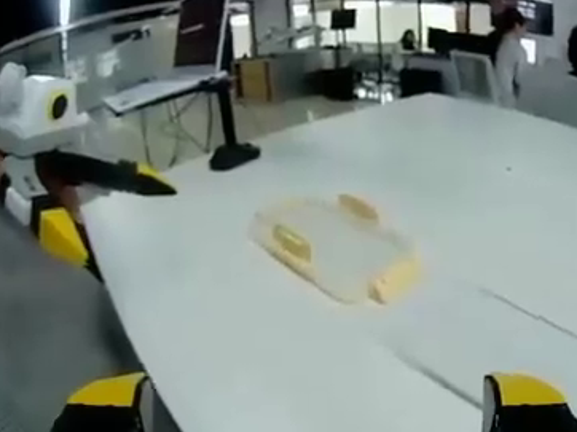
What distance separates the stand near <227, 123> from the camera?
Roughly 95.0cm from the viewpoint.
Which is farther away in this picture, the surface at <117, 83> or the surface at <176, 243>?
That's the surface at <117, 83>.
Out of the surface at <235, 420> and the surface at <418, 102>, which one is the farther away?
It would be the surface at <418, 102>.
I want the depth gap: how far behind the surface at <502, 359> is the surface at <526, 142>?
My estimate is 43.1cm.
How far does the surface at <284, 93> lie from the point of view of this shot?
497.8cm from the camera.
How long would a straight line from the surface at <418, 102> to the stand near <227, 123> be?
It's about 62.2cm.
